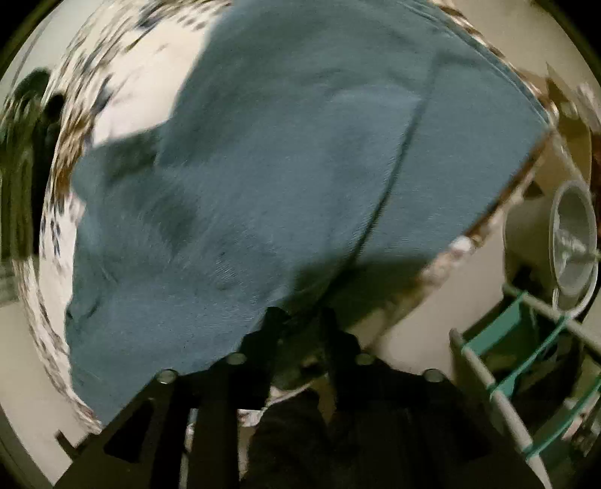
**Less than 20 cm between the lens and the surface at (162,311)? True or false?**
true

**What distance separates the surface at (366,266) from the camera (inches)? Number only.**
4.7

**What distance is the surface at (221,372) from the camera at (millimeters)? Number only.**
73

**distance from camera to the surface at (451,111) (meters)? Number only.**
0.090

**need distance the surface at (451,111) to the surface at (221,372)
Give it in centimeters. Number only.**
16.8

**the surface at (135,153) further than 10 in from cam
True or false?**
false

